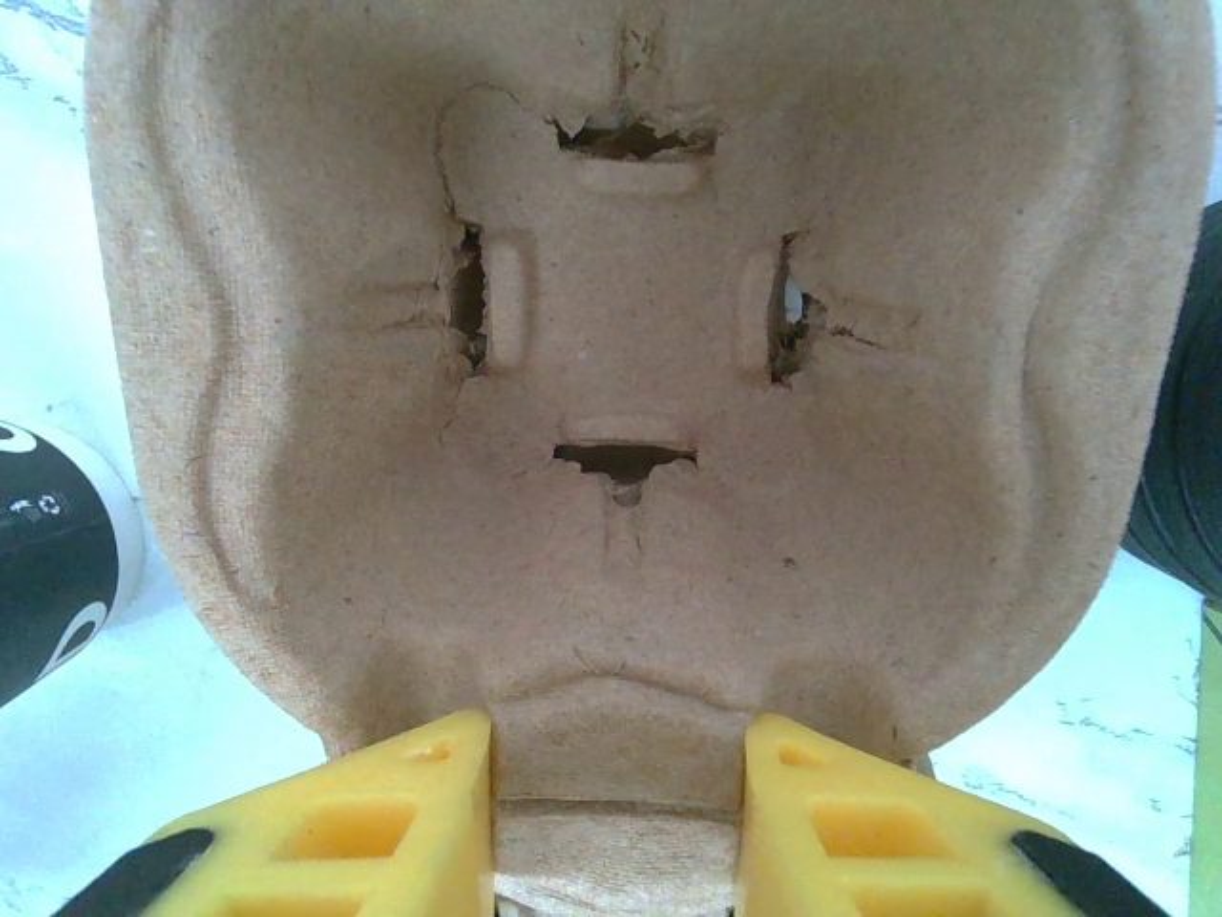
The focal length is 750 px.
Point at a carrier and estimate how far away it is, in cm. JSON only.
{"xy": [631, 383], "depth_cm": 12.9}
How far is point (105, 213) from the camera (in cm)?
6.9
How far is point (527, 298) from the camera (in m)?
0.13
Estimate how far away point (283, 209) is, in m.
0.08
